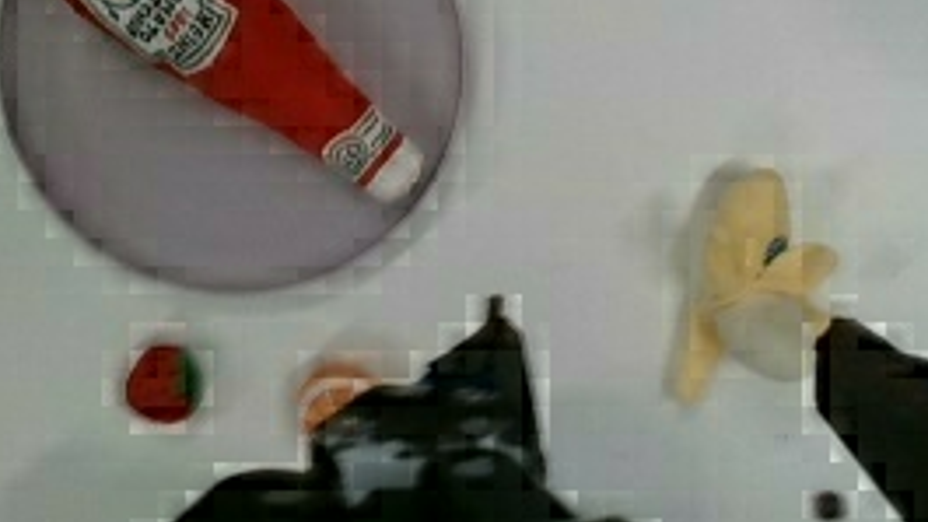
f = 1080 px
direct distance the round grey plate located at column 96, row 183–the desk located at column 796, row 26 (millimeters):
394
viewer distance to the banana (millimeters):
594
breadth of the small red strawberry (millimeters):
40
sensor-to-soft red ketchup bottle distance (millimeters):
540
